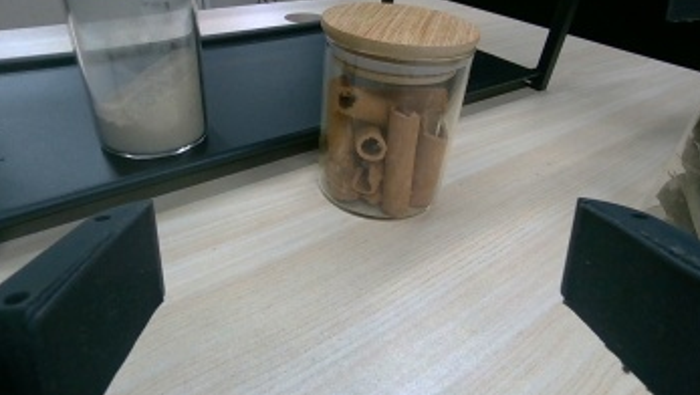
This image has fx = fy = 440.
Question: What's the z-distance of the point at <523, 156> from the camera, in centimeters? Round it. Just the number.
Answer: 30

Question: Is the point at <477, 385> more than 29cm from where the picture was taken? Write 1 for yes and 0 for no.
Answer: 0

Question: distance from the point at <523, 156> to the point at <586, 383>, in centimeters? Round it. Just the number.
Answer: 17

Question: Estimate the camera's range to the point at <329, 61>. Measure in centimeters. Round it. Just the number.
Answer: 20

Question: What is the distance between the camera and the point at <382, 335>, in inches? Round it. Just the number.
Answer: 7

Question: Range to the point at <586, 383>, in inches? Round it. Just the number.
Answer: 6

